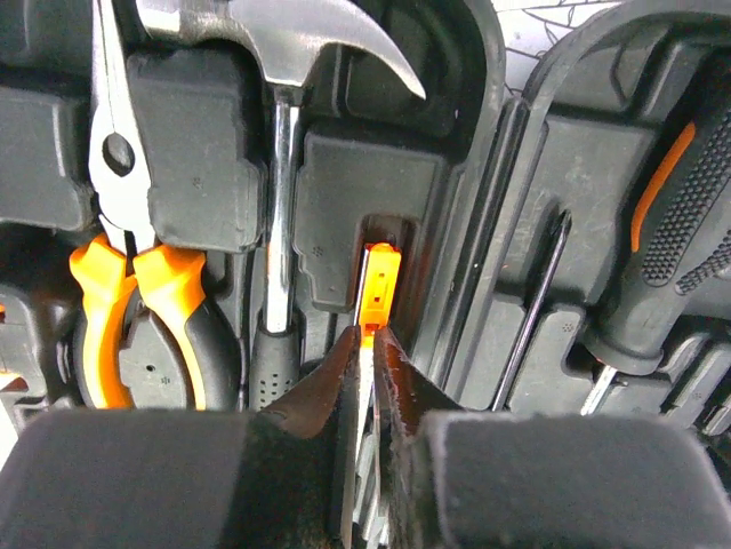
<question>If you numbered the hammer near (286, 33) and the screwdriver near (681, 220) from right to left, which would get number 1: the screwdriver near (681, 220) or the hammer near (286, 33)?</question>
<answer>the screwdriver</answer>
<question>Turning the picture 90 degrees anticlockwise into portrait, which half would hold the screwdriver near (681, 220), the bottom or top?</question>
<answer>top</answer>
